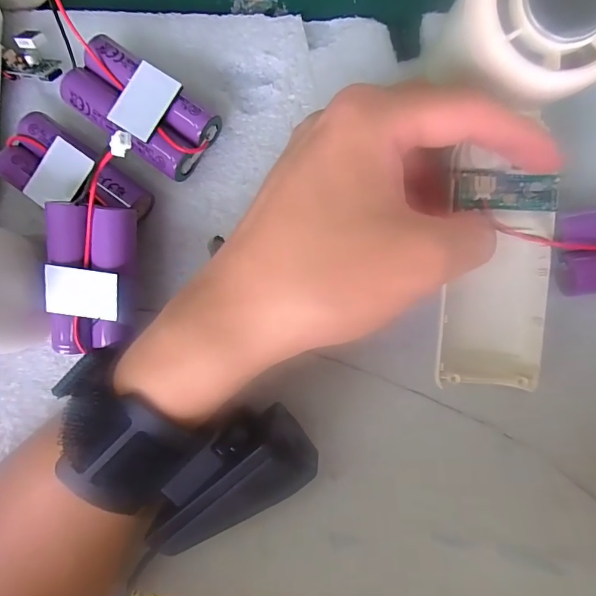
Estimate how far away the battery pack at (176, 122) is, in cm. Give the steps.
Opposite edges: (70, 70), (198, 162)
Real span ≈ 7.4 cm
Span in the image = √((198 - 70)² + (162 - 70)²) = 158 px
Focal length ≈ 410 px
Distance from the camera = focal length × real span / span in the image = 410 × 7.4 / 158 = 19.2 cm
